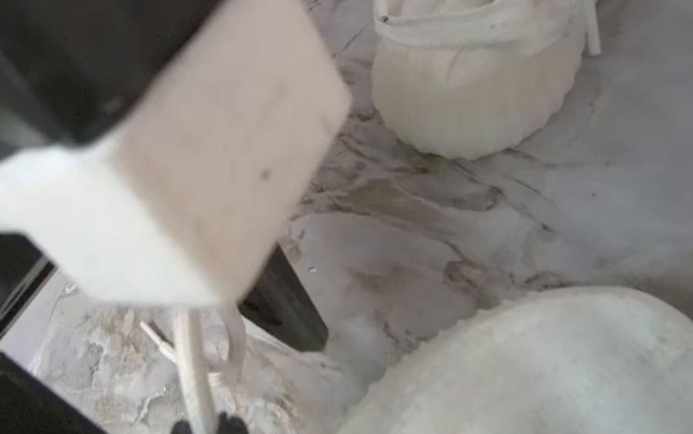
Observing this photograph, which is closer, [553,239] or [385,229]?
[553,239]

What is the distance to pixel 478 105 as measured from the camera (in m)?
0.220

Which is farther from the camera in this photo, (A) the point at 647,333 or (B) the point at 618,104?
(B) the point at 618,104

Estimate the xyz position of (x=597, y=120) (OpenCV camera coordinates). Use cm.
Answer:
(9.8, -3.8, 24.2)

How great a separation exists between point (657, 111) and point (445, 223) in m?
0.088

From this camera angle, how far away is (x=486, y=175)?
0.244 m

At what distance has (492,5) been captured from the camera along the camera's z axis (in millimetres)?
198

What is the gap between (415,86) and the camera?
0.224 meters

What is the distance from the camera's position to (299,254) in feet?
0.826

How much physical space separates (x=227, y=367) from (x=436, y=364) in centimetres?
9.1

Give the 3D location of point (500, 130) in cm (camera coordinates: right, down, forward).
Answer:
(5.8, -3.4, 22.8)

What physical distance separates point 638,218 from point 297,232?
5.14 inches

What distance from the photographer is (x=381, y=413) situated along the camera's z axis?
0.174 meters

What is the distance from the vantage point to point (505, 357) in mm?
177

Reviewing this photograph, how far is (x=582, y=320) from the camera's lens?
180 mm

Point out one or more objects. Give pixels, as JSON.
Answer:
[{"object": "lace", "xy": [196, 381]}]

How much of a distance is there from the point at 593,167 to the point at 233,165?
0.214m

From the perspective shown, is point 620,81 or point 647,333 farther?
point 620,81
